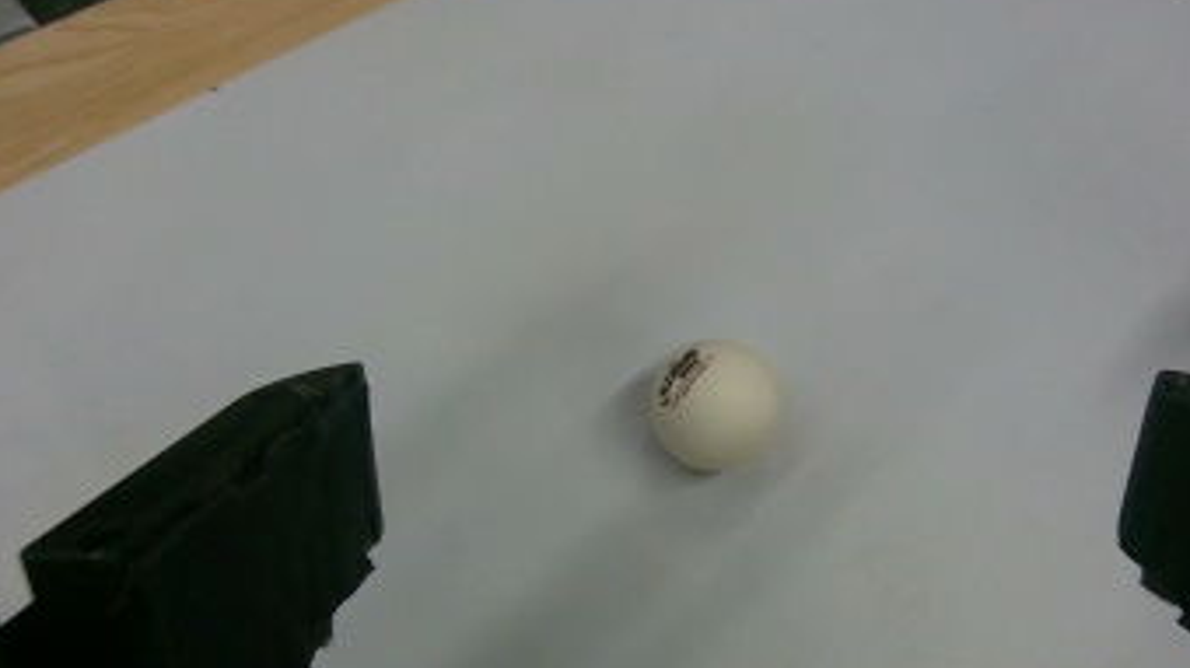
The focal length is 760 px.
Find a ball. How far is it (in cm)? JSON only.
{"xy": [715, 407], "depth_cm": 21.6}
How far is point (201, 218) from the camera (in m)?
0.263
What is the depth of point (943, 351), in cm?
27.3
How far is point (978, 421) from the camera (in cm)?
26.2
